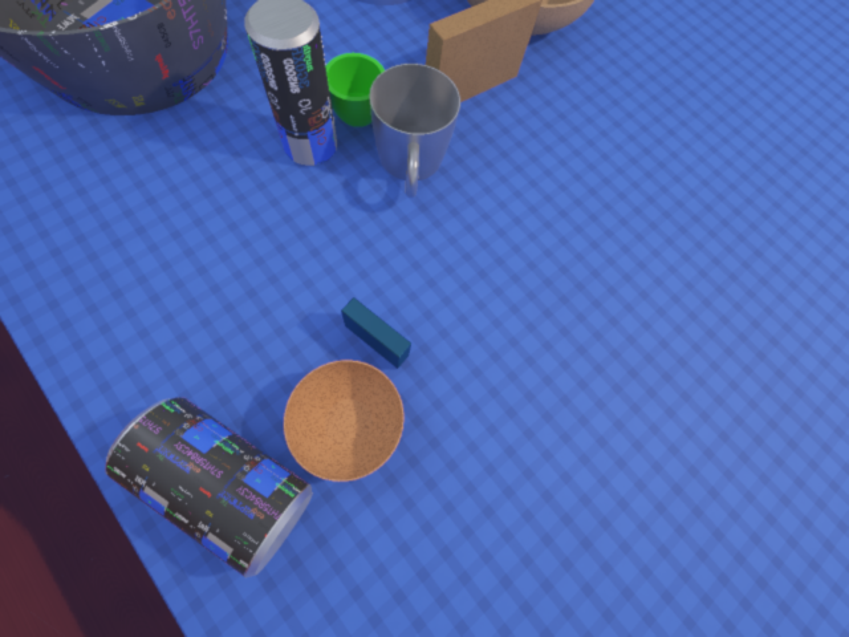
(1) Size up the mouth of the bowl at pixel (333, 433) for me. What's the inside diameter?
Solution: 84mm
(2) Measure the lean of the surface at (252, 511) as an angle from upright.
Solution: 80°
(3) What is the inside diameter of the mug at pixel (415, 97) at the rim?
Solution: 77mm
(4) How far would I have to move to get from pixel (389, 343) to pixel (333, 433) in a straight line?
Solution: 87mm
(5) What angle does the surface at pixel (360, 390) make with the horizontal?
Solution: 43°
